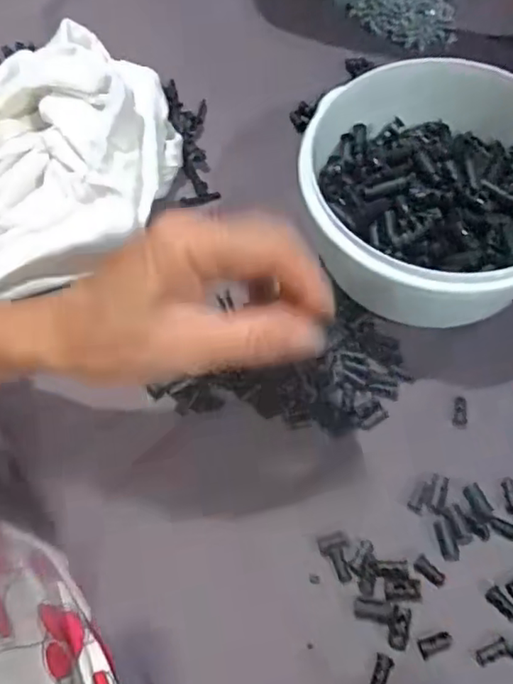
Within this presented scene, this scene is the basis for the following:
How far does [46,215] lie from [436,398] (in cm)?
27.2

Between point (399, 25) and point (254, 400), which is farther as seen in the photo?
point (399, 25)

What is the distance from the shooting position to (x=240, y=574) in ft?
0.977

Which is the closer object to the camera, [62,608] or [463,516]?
[463,516]

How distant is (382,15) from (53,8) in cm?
28.1

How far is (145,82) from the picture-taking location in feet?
1.312

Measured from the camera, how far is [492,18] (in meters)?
0.468

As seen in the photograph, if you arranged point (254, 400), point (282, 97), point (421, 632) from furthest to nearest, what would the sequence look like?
point (282, 97), point (254, 400), point (421, 632)

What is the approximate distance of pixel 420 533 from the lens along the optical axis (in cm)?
29.8

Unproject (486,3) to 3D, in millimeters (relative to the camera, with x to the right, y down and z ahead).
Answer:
(194, -284, 471)

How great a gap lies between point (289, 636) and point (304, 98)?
36.7cm

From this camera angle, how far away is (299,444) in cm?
32.8

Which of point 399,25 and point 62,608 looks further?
point 399,25

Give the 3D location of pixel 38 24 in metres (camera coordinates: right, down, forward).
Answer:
(-0.187, -0.274, 0.517)

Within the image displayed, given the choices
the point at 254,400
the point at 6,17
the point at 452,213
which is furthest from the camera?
the point at 6,17

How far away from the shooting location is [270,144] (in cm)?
44.8

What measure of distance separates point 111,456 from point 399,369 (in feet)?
0.578

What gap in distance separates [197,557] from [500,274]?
216 millimetres

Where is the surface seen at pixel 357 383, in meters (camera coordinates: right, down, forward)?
(0.061, 0.025, 0.338)

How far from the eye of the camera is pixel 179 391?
34.6 cm

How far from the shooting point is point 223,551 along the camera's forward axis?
0.995ft

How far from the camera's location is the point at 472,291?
290 mm

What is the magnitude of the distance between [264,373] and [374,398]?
6.8 cm
